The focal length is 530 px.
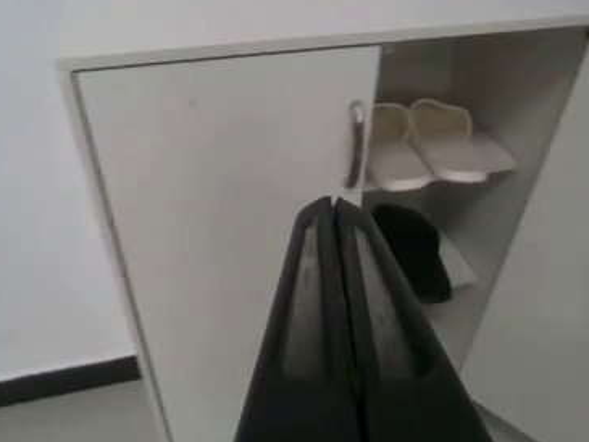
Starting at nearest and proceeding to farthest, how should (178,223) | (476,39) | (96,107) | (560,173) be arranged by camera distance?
1. (96,107)
2. (178,223)
3. (560,173)
4. (476,39)

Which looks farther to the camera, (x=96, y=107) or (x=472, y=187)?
(x=472, y=187)

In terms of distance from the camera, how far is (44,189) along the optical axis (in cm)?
66.3

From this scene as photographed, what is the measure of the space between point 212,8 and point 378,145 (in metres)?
0.25

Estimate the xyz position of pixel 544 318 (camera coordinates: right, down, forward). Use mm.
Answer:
(297, 117, 625)

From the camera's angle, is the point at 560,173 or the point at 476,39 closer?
the point at 560,173

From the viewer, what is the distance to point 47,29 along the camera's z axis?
550 millimetres

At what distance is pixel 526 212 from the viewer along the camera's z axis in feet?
1.88

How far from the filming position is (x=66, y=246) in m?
0.73

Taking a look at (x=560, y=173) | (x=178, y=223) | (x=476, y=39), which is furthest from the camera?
(x=476, y=39)

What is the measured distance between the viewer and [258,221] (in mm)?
460

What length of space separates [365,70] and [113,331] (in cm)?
64.0

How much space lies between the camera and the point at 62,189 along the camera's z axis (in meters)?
0.67

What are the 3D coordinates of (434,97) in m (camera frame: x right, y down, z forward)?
(0.193, -0.170, 0.738)

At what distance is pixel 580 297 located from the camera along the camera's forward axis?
0.58 m

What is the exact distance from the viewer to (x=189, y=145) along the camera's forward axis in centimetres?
39.2

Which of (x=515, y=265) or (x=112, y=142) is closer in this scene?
(x=112, y=142)

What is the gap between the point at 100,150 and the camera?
37.1 centimetres

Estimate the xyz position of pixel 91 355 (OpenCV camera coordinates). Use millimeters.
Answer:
(-343, 227, 873)

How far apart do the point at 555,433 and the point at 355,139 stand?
537 millimetres

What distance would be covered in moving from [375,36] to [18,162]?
1.528 feet

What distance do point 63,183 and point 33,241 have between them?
0.10 meters

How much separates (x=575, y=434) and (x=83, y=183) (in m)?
0.71
